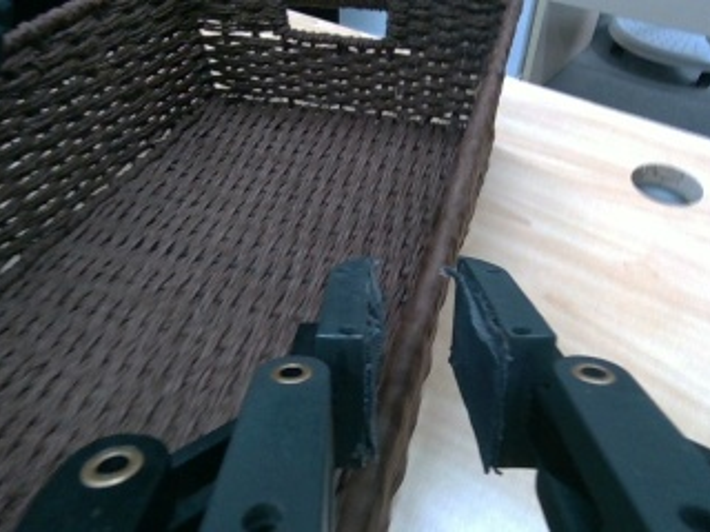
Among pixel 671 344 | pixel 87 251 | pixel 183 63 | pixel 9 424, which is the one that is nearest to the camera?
pixel 9 424

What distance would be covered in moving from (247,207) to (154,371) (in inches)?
4.93

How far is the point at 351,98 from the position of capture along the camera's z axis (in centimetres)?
38.7

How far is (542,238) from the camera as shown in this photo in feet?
1.042

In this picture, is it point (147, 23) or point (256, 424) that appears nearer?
point (256, 424)

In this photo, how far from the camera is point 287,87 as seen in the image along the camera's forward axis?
399mm

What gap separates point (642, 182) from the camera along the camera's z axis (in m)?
0.354

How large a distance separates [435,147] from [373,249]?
113 millimetres

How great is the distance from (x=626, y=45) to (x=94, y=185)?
1.905 m

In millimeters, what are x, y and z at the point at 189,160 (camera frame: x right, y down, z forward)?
(-123, -79, 364)

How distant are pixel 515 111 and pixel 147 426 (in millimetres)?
381

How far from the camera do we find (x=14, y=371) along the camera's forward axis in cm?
24.9

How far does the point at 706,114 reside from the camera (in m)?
1.458

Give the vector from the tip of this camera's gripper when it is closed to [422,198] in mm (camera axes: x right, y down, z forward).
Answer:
(32, -52, 209)

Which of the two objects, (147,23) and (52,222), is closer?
(52,222)

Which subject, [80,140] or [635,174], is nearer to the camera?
[80,140]

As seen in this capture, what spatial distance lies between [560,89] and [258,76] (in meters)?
1.486

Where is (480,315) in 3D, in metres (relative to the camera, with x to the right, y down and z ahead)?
(0.023, 0.009, 0.089)

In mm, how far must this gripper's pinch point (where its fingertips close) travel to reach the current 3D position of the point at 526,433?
42

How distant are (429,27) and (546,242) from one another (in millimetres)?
171

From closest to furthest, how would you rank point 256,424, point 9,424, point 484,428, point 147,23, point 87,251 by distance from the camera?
point 256,424
point 484,428
point 9,424
point 87,251
point 147,23

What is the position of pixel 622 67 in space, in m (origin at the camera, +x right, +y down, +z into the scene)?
(0.960, -0.714, 1.682)

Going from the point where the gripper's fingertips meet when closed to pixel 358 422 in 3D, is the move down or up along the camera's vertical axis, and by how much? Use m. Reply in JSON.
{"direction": "down", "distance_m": 0.019}

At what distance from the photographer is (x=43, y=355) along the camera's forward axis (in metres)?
0.255

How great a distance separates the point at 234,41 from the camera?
15.20 inches

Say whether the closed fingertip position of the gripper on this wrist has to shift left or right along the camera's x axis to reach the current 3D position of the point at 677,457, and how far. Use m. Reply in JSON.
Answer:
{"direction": "right", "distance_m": 0.023}

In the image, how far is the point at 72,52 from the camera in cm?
29.5
